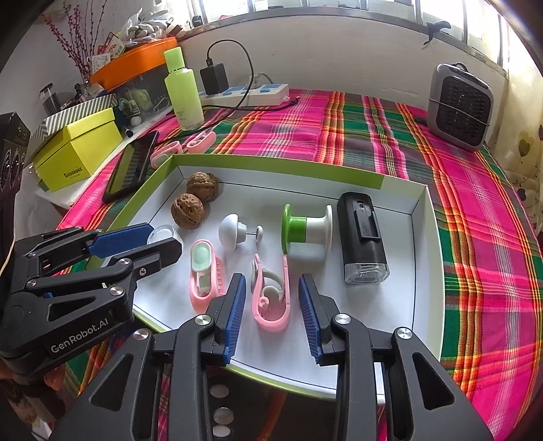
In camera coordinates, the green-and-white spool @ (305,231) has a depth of 12.8 centimeters.
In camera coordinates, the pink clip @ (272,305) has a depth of 11.4 centimeters.
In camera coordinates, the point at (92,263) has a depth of 12.3 centimeters.
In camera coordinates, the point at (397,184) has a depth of 13.6 centimeters.
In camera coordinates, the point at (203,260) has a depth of 12.6 centimeters.
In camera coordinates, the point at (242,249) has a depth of 15.5 centimeters.
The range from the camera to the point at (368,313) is 11.3 centimeters.
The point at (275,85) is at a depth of 35.2 centimeters.
